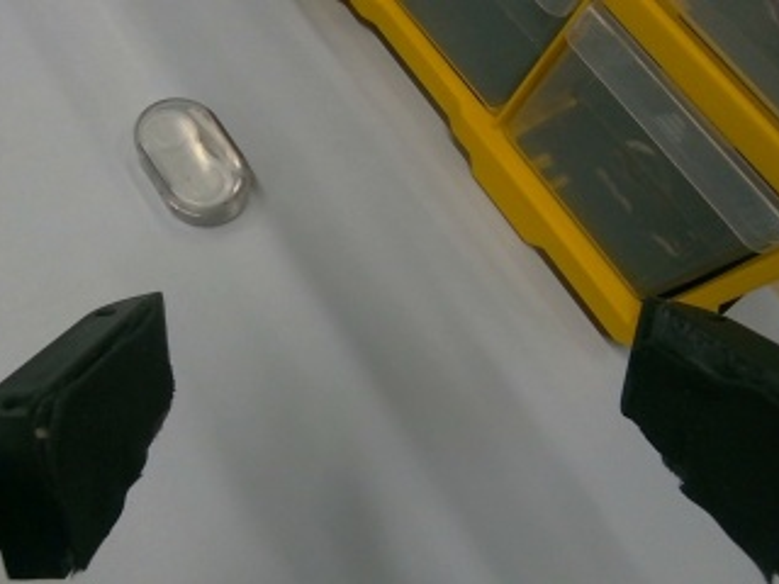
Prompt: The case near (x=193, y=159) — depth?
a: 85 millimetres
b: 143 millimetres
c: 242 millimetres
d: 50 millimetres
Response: c: 242 millimetres

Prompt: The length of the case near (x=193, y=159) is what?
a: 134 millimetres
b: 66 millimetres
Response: b: 66 millimetres

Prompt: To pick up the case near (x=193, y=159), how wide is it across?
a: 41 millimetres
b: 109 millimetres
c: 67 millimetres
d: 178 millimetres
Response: a: 41 millimetres

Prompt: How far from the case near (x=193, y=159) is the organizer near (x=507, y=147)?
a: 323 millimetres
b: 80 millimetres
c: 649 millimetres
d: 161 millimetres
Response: d: 161 millimetres

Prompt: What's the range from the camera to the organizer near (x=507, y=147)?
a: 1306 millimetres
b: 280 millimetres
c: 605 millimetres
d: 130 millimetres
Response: b: 280 millimetres

